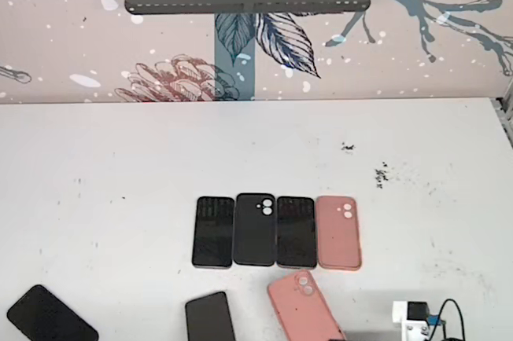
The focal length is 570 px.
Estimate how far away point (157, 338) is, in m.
0.92
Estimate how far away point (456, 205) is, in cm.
107.8
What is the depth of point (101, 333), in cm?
91.5
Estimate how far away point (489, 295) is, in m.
0.95
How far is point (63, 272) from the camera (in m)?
0.99
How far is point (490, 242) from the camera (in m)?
1.03
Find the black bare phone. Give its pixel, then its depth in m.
(295, 215), 1.064 m
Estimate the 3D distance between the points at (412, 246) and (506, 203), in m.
0.22
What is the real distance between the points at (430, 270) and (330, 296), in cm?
19.0
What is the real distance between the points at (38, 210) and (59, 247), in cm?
9.6
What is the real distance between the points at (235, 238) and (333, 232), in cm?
18.0
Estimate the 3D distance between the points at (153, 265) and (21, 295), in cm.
22.3
